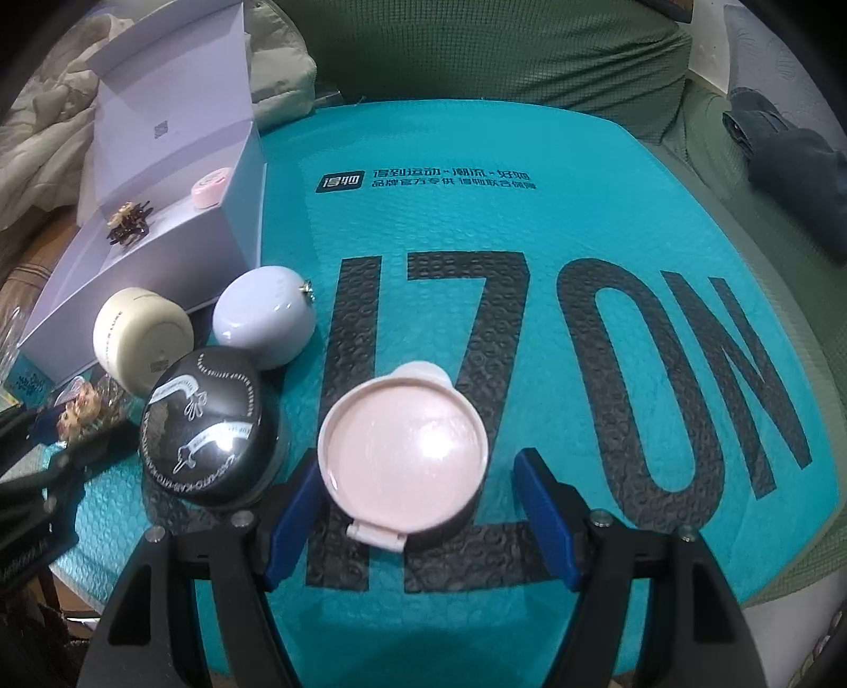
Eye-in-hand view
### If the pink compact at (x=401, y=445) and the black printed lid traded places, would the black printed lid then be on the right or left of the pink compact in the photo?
Right.

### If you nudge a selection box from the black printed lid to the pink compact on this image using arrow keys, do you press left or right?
Right.

